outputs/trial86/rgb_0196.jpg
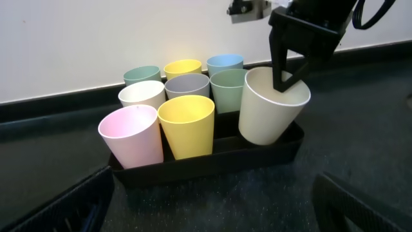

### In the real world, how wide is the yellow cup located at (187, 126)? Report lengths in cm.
Approximately 6.6 cm.

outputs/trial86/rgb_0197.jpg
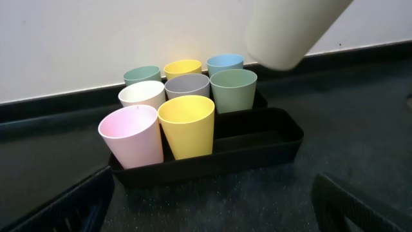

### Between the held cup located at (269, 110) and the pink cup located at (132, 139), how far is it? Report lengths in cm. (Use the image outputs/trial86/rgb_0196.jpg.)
Around 16.3 cm.

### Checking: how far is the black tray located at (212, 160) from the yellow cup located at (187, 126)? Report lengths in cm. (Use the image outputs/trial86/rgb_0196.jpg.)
I'd say 6.1 cm.

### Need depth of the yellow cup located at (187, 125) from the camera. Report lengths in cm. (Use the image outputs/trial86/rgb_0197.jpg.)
Roughly 25.1 cm from the viewpoint.

